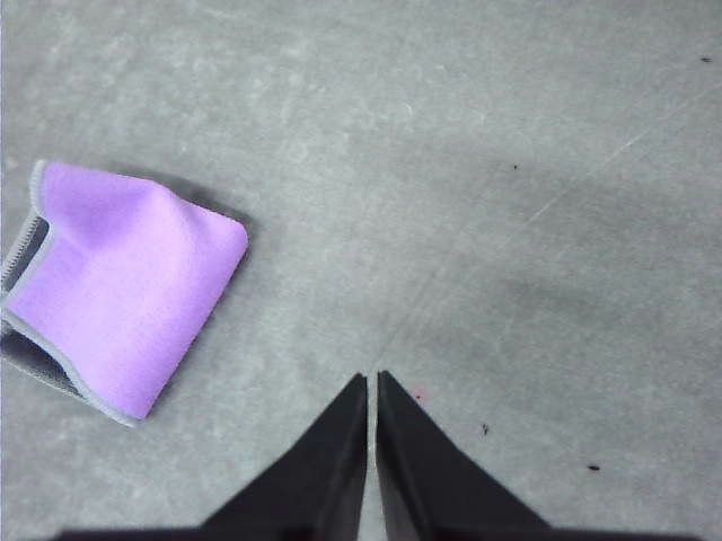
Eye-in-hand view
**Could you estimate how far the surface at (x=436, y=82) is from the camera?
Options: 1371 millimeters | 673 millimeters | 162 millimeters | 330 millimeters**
330 millimeters

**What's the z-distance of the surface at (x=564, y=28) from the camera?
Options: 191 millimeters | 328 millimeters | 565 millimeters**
328 millimeters

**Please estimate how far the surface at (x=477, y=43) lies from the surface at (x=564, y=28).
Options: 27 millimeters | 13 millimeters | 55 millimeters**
55 millimeters

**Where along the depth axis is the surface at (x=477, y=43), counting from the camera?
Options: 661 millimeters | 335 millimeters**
335 millimeters

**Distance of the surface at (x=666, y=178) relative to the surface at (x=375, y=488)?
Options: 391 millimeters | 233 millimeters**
233 millimeters

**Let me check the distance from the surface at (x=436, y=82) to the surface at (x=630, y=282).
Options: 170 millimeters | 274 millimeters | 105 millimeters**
170 millimeters

